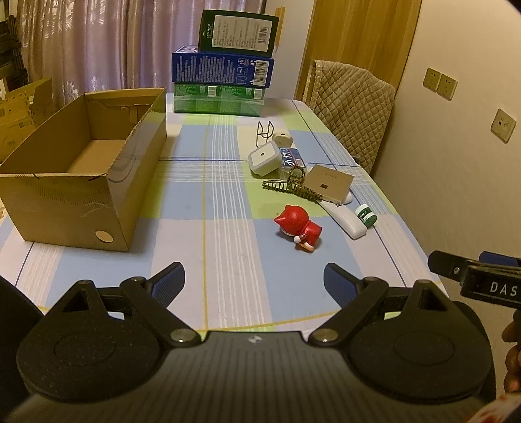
In an upside-down mirrored copy of this picture, flipped only top to bottom, which half holds the cardboard box at [75, 182]: left or right?
Answer:
left
Where should a robot be, right or left of the cardboard box at [75, 182], to pull it away from the side edge of the picture it's nearest?
Answer:
right
